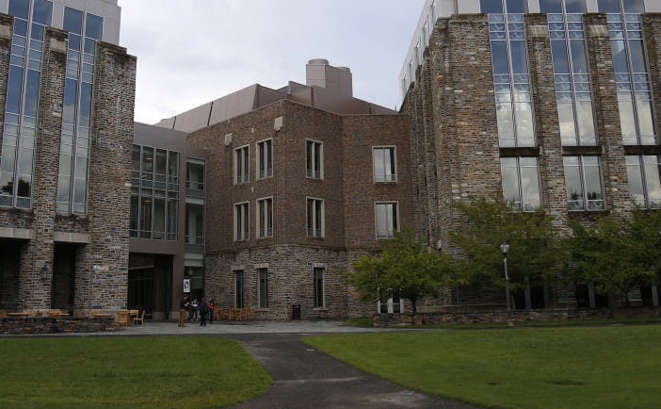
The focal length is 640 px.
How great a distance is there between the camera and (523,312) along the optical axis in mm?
29646

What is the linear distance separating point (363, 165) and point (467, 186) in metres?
9.52

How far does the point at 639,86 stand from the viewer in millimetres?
37351

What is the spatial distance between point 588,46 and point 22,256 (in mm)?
33006

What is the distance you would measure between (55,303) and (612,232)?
1121 inches

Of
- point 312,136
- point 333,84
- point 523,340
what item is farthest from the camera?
point 333,84

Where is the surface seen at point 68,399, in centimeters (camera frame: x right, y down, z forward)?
(-401, 297, 977)

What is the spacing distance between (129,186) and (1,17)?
1076 centimetres

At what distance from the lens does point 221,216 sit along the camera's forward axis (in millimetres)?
43782

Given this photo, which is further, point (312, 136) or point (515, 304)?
point (312, 136)

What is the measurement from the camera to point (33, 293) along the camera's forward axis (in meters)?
30.9

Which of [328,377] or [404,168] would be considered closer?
[328,377]

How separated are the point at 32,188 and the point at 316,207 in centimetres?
1739

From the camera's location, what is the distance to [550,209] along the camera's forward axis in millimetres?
35628

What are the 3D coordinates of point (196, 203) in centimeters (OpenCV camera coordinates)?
(-946, -11, 4477)

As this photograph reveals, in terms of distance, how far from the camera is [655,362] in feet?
44.6

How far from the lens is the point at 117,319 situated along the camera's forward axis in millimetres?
30111

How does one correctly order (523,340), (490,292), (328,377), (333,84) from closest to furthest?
(328,377), (523,340), (490,292), (333,84)

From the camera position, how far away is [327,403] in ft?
32.2

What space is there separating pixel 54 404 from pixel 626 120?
3555 cm

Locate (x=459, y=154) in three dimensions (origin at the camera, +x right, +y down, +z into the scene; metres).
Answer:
(7.05, -2.77, 35.28)

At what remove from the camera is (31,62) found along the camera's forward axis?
106 feet
